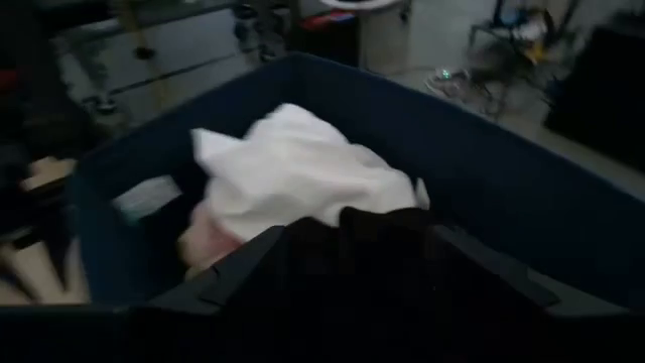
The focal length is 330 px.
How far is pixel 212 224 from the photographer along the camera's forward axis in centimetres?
27.7

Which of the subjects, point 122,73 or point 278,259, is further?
point 122,73

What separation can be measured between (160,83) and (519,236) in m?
2.394

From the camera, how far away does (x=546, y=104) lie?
5.305 feet

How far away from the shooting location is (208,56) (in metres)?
2.407

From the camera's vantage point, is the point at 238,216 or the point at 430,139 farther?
the point at 430,139

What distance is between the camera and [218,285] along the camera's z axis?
0.213 ft

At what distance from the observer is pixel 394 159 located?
35.6 centimetres

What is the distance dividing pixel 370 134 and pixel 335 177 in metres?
0.118

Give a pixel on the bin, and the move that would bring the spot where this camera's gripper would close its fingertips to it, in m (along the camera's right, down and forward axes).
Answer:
[505, 192], offset (0.148, -0.011, 0.176)

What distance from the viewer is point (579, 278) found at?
0.266 m

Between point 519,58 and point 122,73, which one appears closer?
point 519,58

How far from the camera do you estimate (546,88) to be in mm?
1646

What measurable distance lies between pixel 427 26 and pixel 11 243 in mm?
2616

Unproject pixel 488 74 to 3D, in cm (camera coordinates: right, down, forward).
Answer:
(87.9, -58.6, 174.5)

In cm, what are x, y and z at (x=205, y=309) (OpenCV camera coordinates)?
(-2.0, 2.2, 5.6)

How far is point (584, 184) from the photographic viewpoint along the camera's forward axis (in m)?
0.237

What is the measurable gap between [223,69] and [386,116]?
2209mm
